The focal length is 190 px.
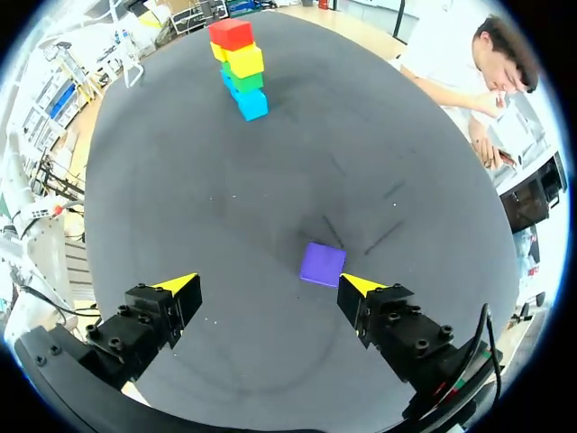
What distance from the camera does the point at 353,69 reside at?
0.832 ft

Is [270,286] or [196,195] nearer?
[270,286]

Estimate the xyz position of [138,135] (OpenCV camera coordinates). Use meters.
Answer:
(-0.234, -0.126, 0.244)

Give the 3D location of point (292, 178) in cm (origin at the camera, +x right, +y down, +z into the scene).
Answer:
(1.7, -3.3, 19.5)

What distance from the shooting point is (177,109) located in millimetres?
250

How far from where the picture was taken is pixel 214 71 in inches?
10.90

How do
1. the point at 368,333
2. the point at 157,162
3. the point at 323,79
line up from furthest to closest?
the point at 323,79 > the point at 157,162 > the point at 368,333

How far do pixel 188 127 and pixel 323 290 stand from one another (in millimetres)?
263

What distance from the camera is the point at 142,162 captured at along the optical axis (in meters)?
0.223

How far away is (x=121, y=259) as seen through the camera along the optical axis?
18.2 centimetres

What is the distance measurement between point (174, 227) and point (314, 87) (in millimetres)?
269

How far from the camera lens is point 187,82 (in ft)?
0.903

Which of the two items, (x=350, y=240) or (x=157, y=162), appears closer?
(x=350, y=240)

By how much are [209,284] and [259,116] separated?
20.6 centimetres

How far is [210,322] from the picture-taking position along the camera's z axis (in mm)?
156

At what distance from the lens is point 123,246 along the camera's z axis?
187 mm

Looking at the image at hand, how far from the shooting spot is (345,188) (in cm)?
18.7

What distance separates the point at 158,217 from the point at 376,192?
24.7cm

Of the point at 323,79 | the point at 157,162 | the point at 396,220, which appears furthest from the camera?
the point at 323,79

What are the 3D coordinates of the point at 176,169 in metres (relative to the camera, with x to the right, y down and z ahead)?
(-0.125, -0.051, 0.212)

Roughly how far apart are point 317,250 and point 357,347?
0.114 metres

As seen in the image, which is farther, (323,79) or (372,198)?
(323,79)

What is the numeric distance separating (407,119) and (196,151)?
0.996 feet
